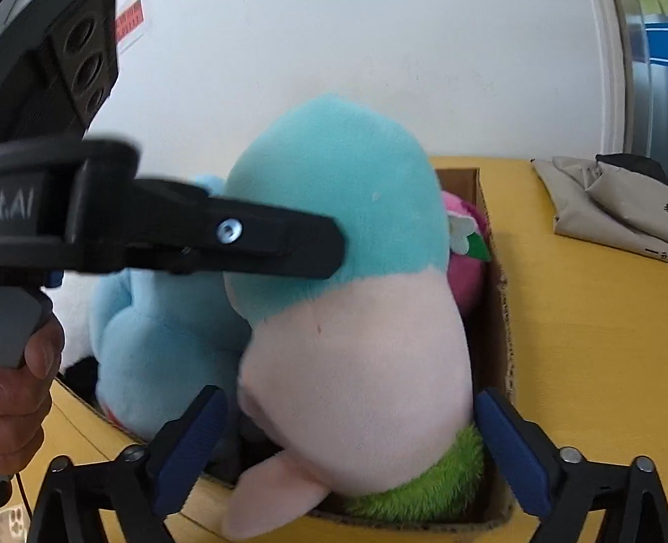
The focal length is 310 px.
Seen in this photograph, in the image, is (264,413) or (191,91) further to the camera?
(191,91)

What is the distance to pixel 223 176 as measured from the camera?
0.922m

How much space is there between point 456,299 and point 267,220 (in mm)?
152

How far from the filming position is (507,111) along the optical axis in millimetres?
571

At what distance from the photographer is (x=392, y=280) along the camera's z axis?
0.099 meters

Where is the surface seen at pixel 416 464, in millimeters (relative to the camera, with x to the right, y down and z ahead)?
(28, 66, 88)

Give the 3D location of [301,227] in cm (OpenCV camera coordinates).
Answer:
(-0.9, -1.2, 8.3)

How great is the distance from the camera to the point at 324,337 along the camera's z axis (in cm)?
9.6

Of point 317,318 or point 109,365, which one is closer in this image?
point 317,318

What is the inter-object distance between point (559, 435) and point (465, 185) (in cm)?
27.5

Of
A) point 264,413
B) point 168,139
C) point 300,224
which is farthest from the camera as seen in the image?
point 168,139

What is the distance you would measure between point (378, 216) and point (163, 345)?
13.7 cm

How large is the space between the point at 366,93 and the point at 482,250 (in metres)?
0.639

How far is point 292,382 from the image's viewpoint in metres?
0.098

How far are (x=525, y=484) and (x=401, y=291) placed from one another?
0.242 ft

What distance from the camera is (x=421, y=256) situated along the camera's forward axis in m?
0.104

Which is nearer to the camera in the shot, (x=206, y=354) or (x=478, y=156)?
(x=206, y=354)

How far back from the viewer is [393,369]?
0.090 metres

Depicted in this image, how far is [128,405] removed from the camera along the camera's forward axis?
13.9cm

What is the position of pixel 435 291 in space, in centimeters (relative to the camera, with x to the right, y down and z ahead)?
(3.5, 0.7, 10.4)

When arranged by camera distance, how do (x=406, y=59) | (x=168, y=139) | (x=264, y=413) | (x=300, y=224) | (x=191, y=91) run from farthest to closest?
1. (x=168, y=139)
2. (x=191, y=91)
3. (x=406, y=59)
4. (x=264, y=413)
5. (x=300, y=224)

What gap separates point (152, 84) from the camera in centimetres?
76.2

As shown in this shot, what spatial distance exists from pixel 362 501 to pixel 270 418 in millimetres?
48
